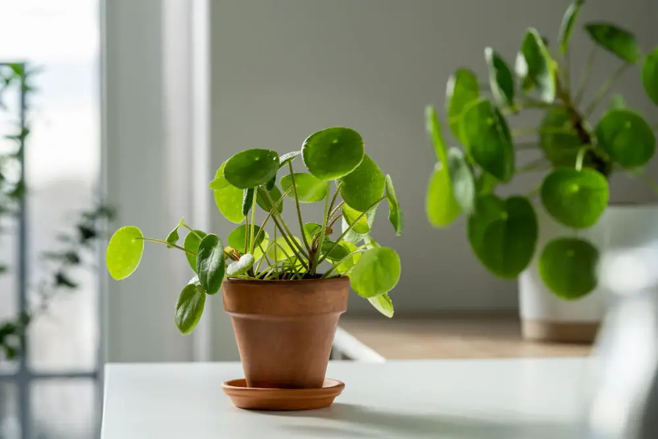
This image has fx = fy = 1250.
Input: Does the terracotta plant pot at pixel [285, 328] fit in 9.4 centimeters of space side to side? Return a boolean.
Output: false
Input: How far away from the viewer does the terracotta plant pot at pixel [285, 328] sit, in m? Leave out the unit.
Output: 1.194
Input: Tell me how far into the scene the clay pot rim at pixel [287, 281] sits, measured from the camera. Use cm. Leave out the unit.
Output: 118.2
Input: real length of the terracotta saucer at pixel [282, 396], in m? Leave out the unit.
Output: 0.108
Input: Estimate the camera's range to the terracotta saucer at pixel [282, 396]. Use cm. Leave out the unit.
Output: 118.6
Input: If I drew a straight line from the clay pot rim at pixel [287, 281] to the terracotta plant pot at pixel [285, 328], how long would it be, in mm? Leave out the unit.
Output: 48
